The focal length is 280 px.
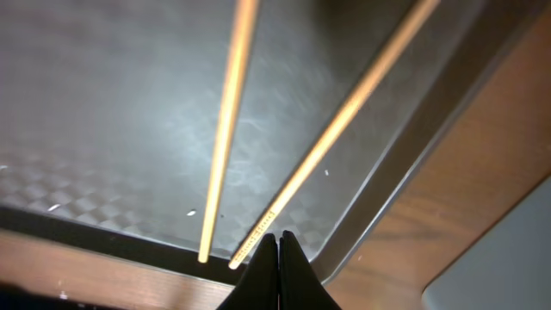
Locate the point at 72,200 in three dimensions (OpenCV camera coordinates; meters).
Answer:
(-0.144, 0.033, 0.199)

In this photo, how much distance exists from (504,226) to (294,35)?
197 mm

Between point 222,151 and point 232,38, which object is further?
point 222,151

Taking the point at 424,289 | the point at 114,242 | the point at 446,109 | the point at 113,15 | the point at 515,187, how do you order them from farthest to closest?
1. the point at 424,289
2. the point at 114,242
3. the point at 515,187
4. the point at 446,109
5. the point at 113,15

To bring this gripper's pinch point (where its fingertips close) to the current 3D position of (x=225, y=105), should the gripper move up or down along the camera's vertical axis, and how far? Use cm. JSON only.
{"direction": "up", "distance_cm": 6.2}

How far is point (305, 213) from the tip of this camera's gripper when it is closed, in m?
0.106

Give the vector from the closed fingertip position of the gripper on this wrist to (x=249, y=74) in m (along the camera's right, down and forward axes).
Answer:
(-0.012, -0.076, 0.051)

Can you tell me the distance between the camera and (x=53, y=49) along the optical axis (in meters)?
0.143

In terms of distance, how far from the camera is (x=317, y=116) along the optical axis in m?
0.158

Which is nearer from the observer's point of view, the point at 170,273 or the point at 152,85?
the point at 152,85

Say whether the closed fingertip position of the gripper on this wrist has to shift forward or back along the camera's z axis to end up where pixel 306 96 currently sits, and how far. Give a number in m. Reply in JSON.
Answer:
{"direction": "forward", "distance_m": 0.057}

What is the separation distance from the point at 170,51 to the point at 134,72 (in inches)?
0.95

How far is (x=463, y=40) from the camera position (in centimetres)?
13.4

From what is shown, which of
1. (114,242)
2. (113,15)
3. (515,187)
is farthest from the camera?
(114,242)

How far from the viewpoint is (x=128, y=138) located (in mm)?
170

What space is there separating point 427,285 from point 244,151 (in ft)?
0.668

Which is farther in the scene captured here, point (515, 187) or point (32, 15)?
point (515, 187)

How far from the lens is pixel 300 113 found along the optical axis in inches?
6.19

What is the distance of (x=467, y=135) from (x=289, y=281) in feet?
0.508

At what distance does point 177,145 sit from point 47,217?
0.130 meters

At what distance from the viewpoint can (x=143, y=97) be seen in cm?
15.5

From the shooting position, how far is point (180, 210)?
0.201 m

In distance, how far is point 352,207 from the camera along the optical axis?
193 millimetres

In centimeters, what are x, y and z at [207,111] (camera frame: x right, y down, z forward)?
(-3.7, -2.4, 15.8)

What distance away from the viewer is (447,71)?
0.466ft

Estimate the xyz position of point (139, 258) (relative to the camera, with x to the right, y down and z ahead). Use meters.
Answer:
(-0.107, 0.084, 0.222)

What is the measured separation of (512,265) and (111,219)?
0.930 feet
